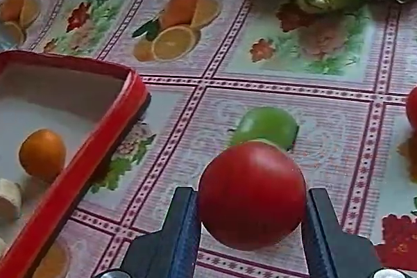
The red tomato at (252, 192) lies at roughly 0.11 m from the camera.
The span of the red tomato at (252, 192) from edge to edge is 0.03 m.
